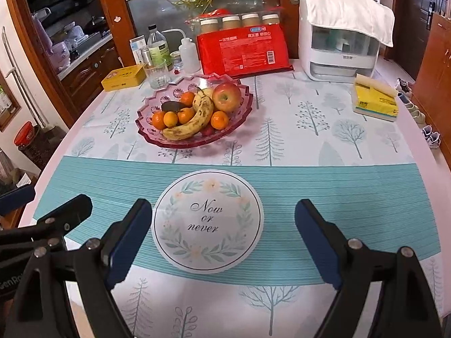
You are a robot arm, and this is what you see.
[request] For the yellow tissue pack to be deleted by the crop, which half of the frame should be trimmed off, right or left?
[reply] Right
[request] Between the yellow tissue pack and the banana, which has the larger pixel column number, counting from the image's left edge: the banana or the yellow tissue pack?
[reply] The yellow tissue pack
